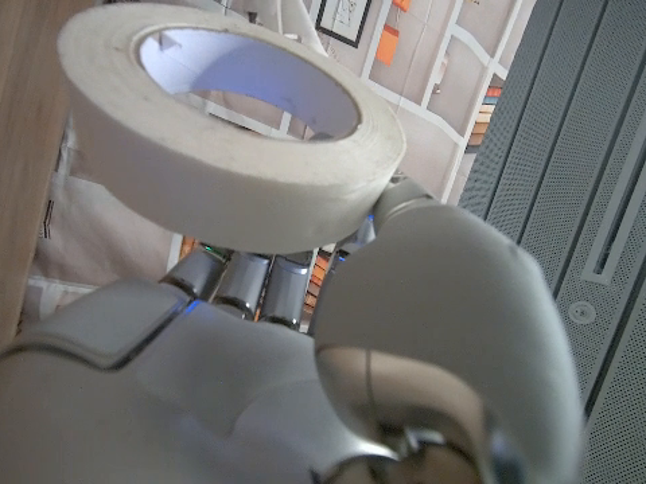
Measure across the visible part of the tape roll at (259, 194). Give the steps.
Actual size: about 8.6 cm
Edge pixels: (68, 77), (384, 186)
Apparent size = sqrt((384 - 68)^2 + (186 - 77)^2) = 334 px
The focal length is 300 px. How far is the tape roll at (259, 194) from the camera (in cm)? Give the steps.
Distance from the camera = focal length * actual size / apparent size = 300 * 8.6 / 334 = 7.7 cm
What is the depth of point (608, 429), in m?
0.916
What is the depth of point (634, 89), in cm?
105.9
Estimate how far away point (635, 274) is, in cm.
93.3
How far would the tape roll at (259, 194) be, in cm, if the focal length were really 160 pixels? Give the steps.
Distance from the camera = focal length * actual size / apparent size = 160 * 8.6 / 334 = 4.1 cm
